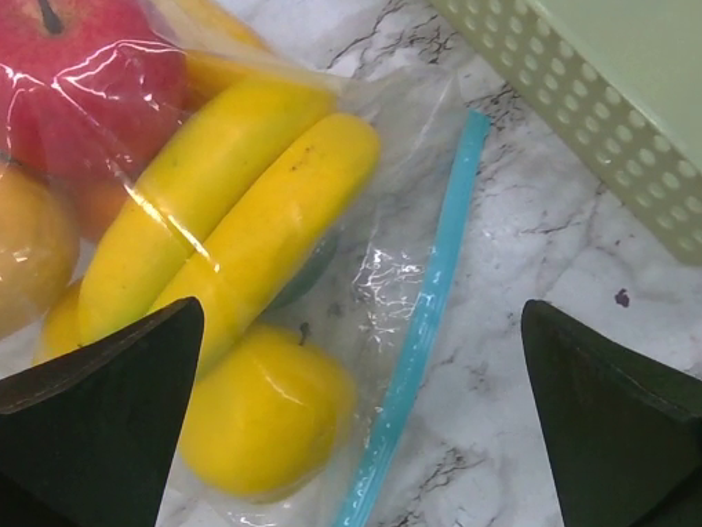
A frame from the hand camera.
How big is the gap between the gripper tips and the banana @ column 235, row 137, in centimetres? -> 9.8 centimetres from the fingertips.
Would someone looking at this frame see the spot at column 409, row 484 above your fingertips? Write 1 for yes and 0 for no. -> 0.
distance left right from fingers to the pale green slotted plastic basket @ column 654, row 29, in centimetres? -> From here, 16.7 centimetres to the right.
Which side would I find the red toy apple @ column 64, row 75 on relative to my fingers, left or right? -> Looks like left.
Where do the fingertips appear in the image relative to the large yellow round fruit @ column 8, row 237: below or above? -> In the image, the fingertips are below the large yellow round fruit @ column 8, row 237.
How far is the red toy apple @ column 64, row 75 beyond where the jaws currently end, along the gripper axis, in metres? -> The red toy apple @ column 64, row 75 is 0.069 metres ahead.
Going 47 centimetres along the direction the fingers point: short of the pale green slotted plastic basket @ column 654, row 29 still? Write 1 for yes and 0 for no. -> 0
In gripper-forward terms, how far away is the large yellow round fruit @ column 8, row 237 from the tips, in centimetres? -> Still 4.1 centimetres.
